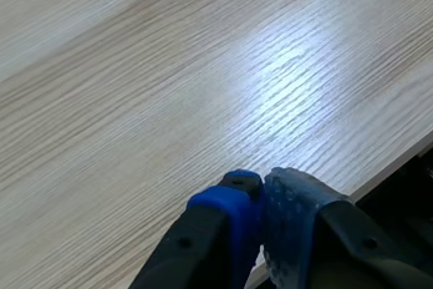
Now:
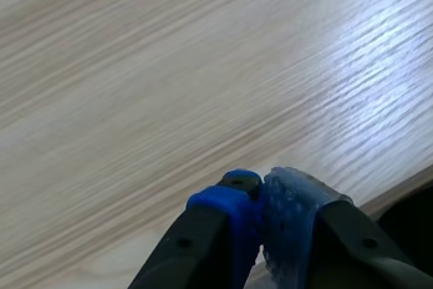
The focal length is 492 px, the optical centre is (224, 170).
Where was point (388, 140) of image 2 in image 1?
hidden
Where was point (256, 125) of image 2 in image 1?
[172, 208]
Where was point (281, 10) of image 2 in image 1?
[183, 108]
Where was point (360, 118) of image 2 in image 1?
hidden
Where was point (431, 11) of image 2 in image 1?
[299, 103]
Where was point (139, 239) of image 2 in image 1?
out of view
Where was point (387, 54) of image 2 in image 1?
[269, 140]
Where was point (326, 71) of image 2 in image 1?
[224, 158]
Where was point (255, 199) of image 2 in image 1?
on the gripper
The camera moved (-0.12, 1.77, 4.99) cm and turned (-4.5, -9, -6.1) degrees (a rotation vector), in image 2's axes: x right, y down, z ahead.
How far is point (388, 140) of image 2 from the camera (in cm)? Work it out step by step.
Match in image 1: hidden, so can't triangulate
Estimated depth ~ 19.3 cm
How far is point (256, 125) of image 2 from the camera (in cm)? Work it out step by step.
Match in image 1: (172, 208)
Lens distortion: small
Without the rotation = (172, 208) rotated by (4.5, 9, 6.1) degrees = (248, 168)
Disparity in y = 168 - 125 = 43 px
Pixels from centre = 168 - 170 = -2 px
Depth = (focal length * move down - pixels from centre * move ahead) / disparity = (492 * 1.77 - (-2) * 4.99) / 43 = (870.84 - (-9.98)) / 43 = 880.82 / 43 = 20.5 cm
